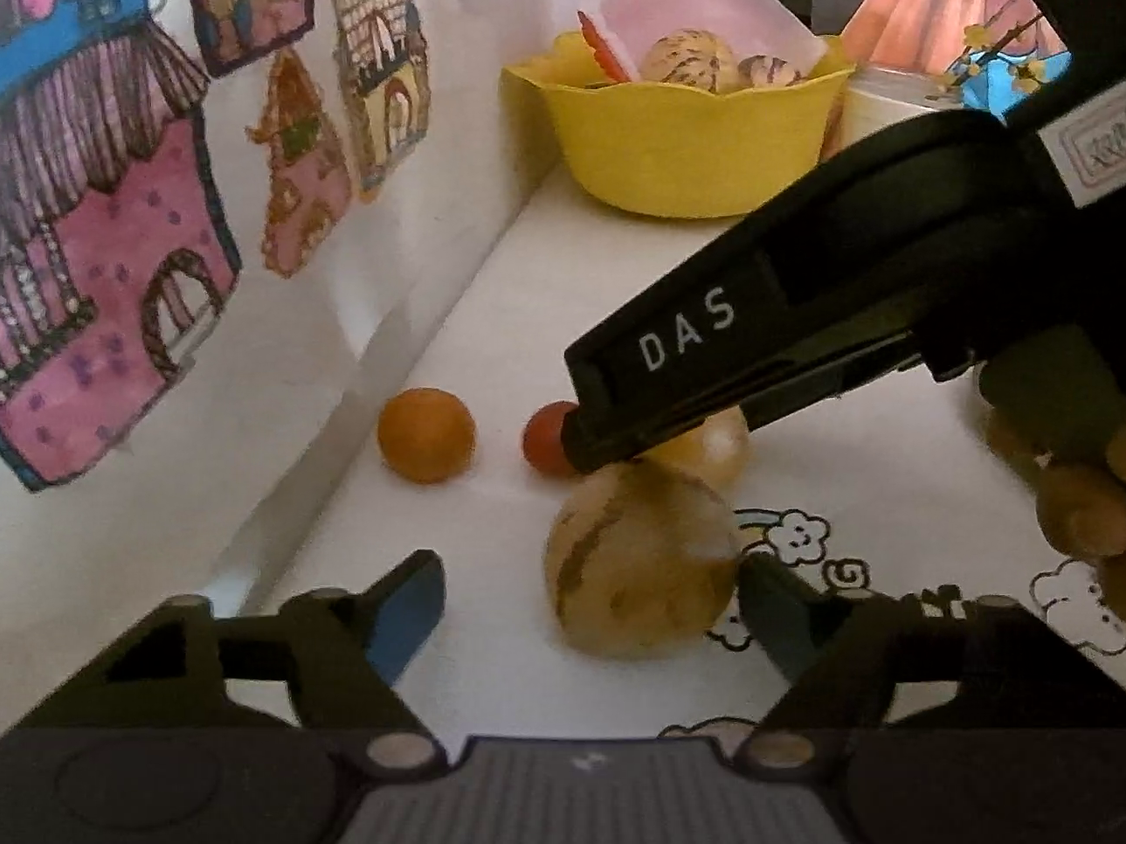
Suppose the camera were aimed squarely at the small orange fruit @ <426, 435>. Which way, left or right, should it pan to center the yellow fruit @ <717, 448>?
right
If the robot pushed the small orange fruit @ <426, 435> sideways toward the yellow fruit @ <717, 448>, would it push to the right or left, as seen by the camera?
right
